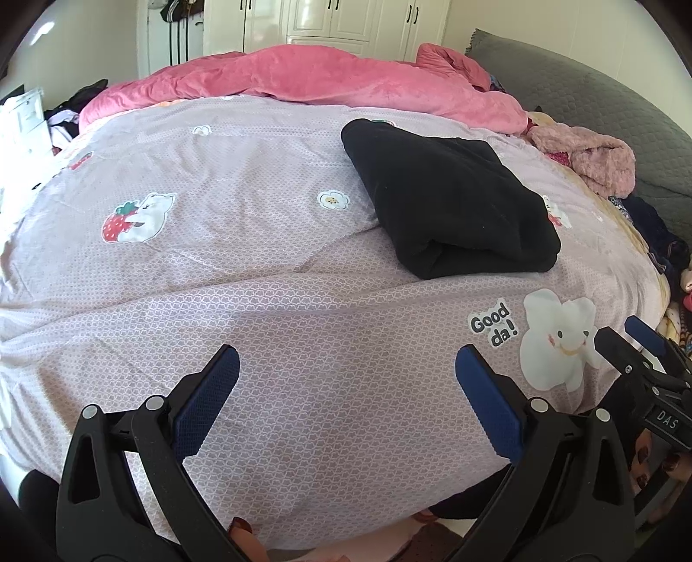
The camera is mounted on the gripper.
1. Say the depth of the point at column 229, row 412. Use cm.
It's roughly 12.2 centimeters from the lens.
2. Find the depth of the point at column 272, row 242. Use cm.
The camera is 21.7 centimeters from the point at column 272, row 242.
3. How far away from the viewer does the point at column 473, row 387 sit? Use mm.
The point at column 473, row 387 sits about 89 millimeters away.
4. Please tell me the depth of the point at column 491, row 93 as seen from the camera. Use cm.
Around 61.0 centimeters.
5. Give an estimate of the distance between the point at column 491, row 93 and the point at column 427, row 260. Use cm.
Roughly 81.4 centimeters.
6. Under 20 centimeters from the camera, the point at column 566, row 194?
No.
